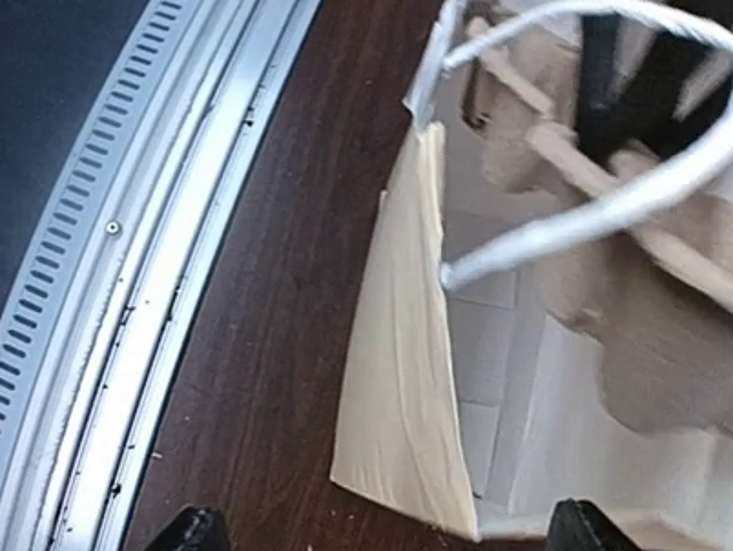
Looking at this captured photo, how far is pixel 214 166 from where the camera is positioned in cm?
42.8

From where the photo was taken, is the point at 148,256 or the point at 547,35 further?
the point at 148,256

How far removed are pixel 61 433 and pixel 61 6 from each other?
0.325 meters

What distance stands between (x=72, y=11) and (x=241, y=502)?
1.279 feet

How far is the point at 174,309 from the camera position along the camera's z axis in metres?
0.405

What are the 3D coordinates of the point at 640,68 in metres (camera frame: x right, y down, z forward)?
(0.074, -0.054, 0.148)

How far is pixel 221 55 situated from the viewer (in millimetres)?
443

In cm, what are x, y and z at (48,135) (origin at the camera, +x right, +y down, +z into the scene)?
(-23.3, -9.7, 40.3)

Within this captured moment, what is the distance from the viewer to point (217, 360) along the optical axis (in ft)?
1.335

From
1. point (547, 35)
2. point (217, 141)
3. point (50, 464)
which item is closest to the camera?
point (547, 35)

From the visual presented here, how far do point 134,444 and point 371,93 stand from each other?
310mm

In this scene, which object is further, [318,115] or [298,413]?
[318,115]

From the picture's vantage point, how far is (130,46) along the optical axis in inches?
16.89

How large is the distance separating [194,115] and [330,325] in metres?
0.181

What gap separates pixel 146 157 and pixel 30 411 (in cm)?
19.6

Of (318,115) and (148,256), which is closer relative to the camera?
(148,256)

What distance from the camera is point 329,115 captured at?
0.456 meters

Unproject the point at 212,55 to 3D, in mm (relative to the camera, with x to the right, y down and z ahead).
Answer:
(-119, -166, 442)

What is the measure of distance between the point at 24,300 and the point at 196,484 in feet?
0.557

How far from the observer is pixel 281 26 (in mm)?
459

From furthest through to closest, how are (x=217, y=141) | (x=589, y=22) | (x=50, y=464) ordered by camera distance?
(x=217, y=141)
(x=50, y=464)
(x=589, y=22)

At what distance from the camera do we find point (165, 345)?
0.400 metres

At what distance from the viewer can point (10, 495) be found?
35.6 cm
